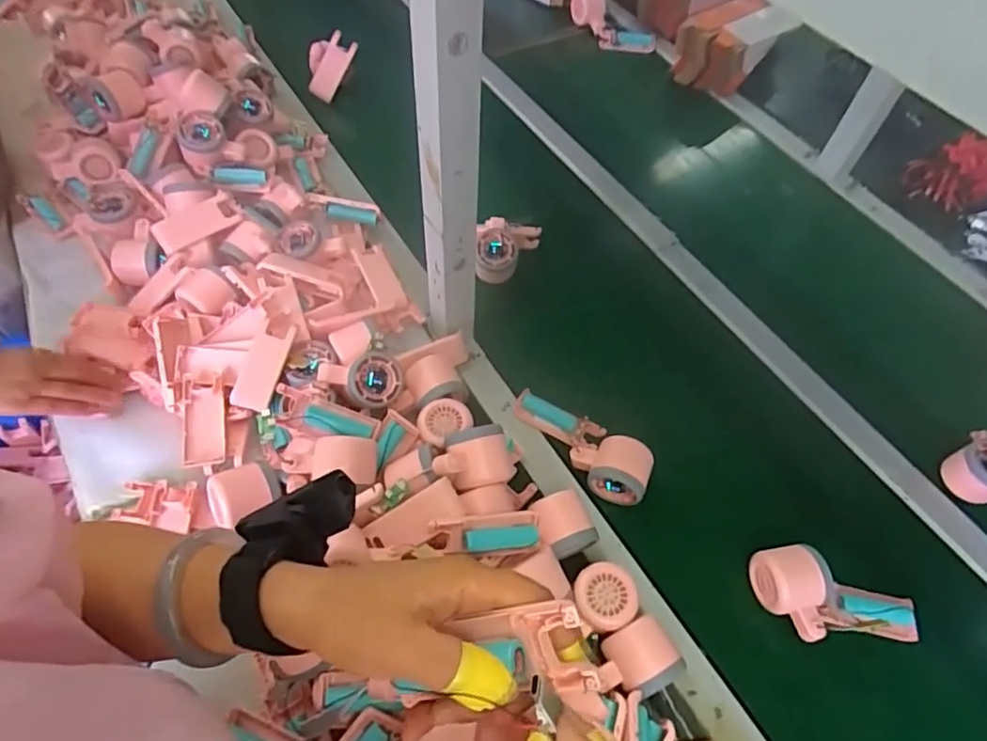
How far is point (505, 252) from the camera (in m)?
0.76
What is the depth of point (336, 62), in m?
0.95
